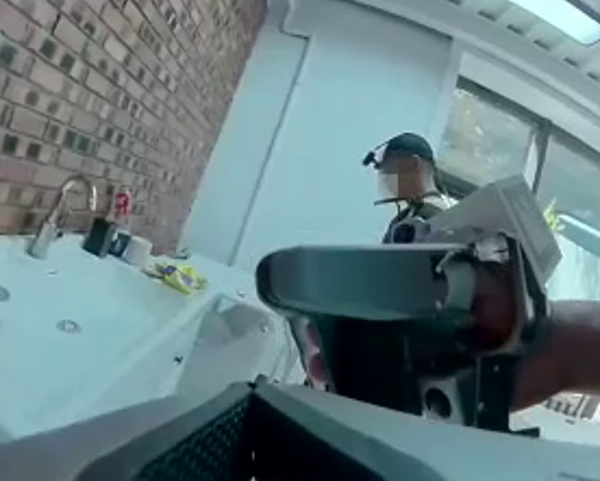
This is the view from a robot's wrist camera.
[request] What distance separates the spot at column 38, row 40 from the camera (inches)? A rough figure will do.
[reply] about 20 in
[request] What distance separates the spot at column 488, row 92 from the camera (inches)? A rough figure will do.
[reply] about 95 in
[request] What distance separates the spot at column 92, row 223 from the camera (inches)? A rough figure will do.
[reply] about 41 in
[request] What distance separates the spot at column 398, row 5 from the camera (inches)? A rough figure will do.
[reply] about 77 in
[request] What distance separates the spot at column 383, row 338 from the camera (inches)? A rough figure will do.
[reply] about 7 in
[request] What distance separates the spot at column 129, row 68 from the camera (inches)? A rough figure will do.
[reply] about 35 in
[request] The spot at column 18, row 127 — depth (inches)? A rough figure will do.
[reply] about 23 in
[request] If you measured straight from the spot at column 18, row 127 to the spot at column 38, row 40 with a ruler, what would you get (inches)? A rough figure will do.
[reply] about 8 in
